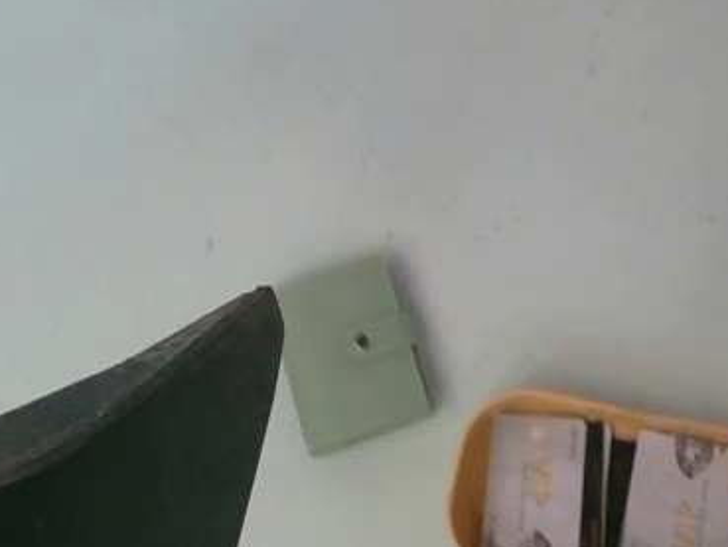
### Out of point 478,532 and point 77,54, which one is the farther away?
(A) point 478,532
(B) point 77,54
B

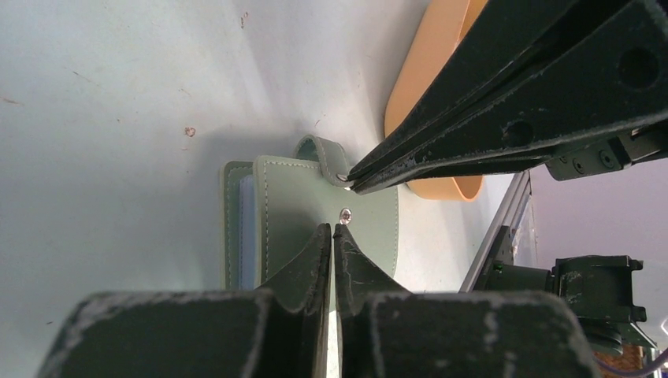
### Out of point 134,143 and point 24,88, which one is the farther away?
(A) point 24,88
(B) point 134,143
B

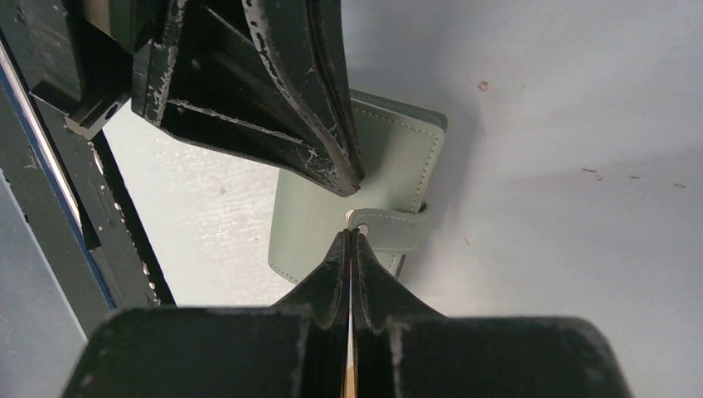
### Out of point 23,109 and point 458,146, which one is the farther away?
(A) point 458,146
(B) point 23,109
B

